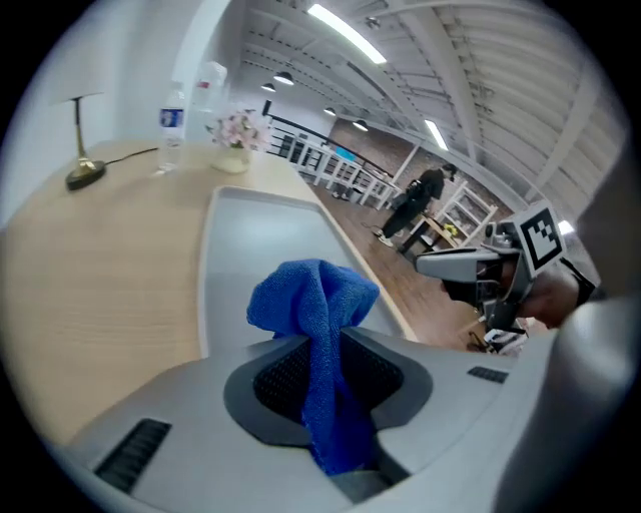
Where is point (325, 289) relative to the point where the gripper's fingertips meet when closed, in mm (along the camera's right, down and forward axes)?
(-5, -26, 6)

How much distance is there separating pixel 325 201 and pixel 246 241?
258.6 cm

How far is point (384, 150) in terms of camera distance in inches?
174.62

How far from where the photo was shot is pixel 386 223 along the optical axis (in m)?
2.540

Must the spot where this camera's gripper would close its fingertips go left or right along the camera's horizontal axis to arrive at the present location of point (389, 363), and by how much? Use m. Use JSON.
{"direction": "right", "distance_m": 0.025}

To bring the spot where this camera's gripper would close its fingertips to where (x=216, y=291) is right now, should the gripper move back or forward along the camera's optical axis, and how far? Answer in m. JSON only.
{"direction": "forward", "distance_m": 0.044}

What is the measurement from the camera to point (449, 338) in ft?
4.967

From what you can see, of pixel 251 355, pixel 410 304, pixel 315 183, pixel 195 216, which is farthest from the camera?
pixel 315 183

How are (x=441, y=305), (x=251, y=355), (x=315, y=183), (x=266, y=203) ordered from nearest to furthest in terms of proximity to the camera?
(x=251, y=355)
(x=266, y=203)
(x=441, y=305)
(x=315, y=183)

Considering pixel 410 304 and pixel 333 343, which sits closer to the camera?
pixel 333 343

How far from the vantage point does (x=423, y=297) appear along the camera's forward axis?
188.7 centimetres

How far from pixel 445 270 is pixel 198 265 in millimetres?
319

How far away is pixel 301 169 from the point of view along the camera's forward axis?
10.911 feet

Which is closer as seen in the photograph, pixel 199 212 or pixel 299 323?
pixel 299 323

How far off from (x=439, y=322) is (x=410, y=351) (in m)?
2.407

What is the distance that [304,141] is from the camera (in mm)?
2421

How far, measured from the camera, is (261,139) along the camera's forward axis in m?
0.339

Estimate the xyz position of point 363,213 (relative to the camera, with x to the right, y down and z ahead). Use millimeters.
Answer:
(884, -849, 3078)

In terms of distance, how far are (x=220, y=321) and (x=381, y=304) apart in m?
0.240

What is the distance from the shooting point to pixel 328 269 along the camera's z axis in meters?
0.121

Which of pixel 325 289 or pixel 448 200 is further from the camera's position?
pixel 448 200

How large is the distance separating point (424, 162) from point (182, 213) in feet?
18.602

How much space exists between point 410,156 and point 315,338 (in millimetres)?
5720

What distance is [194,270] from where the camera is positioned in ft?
0.551

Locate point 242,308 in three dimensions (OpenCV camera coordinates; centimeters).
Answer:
(-9.0, 6.2, 15.7)

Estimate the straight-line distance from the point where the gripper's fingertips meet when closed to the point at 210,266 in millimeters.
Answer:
166

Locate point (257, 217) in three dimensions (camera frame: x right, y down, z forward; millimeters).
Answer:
(-124, -71, 280)
